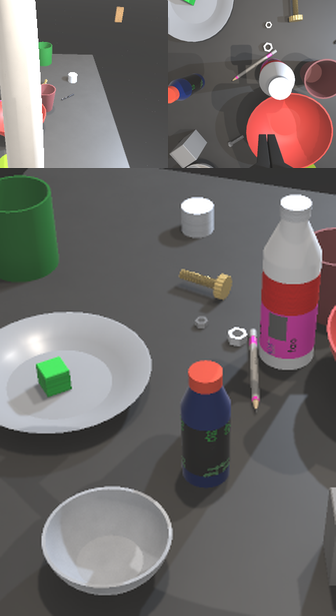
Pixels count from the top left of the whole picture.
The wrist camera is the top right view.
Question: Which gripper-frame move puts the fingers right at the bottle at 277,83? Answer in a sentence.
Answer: The gripper-frame move from the fingertips to the bottle at 277,83 is 22 mm to the right, 13 mm up and 98 mm forward.

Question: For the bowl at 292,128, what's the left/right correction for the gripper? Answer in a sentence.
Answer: The side offset from the fingertips to the bowl at 292,128 works out to 95 mm to the right.

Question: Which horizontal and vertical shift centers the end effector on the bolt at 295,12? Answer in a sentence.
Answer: Centering the claw on the bolt at 295,12 means moving it 81 mm to the right and 115 mm up.

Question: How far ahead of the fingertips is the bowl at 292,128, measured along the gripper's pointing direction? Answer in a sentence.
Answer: In the pointing direction, the distance still to close between the jaws and the bowl at 292,128 is 258 mm.

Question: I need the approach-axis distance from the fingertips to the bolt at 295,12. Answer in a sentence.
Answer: Along where the gripper points, the separation between its tips and the bolt at 295,12 is 271 mm.

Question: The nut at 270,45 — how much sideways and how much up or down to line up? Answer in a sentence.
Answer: The in-plane displacement between the gripper axis and the nut at 270,45 amounts to 32 mm to the right and 46 mm up.

